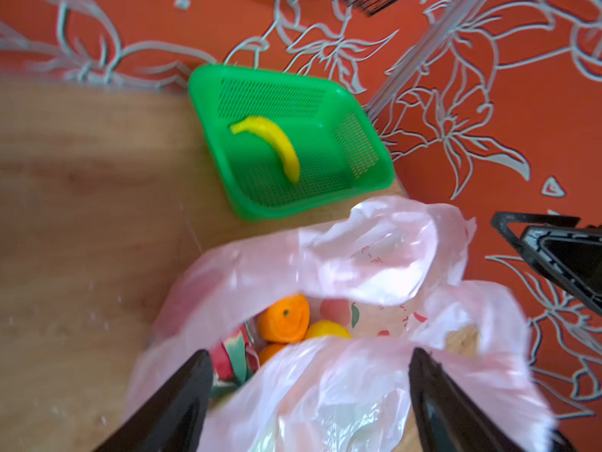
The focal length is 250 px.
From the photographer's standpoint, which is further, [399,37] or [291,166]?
[399,37]

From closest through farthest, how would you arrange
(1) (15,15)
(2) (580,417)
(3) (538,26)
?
1. (1) (15,15)
2. (3) (538,26)
3. (2) (580,417)

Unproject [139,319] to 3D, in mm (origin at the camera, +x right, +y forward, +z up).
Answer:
(-194, 311, -105)

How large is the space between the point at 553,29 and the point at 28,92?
35.13 inches

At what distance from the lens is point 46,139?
342mm

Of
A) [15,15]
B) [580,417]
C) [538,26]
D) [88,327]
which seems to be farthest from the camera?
[580,417]

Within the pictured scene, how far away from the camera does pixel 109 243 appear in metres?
0.328

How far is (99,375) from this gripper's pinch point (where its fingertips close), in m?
0.298

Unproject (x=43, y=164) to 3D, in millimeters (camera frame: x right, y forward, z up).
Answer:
(-330, 329, 74)

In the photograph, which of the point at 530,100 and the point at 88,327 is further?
the point at 530,100

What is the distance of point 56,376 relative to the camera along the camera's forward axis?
26.3 centimetres

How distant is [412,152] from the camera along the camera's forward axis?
0.744 metres

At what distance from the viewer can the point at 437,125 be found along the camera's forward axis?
67.4 centimetres

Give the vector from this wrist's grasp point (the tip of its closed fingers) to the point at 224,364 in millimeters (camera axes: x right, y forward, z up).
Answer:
(-87, 192, -96)

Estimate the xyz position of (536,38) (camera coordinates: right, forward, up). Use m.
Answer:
(0.475, 0.487, 0.353)

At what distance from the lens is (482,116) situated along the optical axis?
23.17 inches

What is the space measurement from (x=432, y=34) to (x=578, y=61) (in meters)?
0.311

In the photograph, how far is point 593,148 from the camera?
45.7cm

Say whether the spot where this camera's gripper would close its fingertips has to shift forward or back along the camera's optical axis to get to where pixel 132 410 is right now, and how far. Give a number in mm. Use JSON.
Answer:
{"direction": "forward", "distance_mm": 131}

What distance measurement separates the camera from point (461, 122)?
0.625 meters

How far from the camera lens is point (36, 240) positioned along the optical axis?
0.973ft

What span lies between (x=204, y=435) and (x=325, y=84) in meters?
0.579

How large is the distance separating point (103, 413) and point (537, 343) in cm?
83.4

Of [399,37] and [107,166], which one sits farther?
[399,37]

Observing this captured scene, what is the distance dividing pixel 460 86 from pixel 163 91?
2.207 feet

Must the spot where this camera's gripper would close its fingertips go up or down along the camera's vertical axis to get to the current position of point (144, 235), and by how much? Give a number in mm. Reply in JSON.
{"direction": "up", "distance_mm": 36}

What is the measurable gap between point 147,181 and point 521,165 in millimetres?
743
